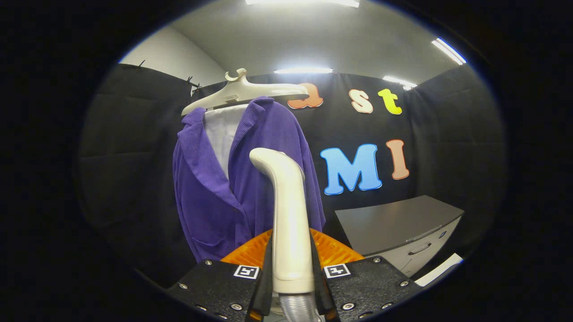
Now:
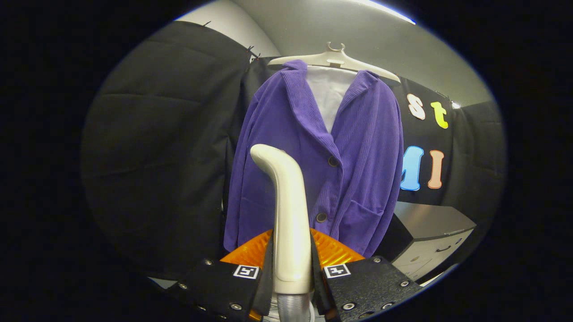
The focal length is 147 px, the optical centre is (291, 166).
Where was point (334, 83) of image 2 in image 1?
[229, 126]
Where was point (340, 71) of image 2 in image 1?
[234, 109]
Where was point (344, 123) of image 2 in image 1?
[237, 168]
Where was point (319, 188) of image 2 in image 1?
[235, 228]
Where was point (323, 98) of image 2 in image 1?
[221, 146]
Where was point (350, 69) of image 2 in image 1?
[246, 101]
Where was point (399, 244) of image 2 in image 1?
hidden
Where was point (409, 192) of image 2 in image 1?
[371, 191]
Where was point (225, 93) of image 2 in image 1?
[172, 134]
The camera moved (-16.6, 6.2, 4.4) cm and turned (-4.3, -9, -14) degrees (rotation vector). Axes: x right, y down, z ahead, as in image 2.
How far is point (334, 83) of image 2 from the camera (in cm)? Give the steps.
Same point in image 1: (229, 126)
Lens distortion: too large to triangulate
Depth: about 28.0 cm
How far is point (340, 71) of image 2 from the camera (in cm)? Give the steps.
Same point in image 1: (234, 109)
Lens distortion: too large to triangulate
Depth: about 27.1 cm
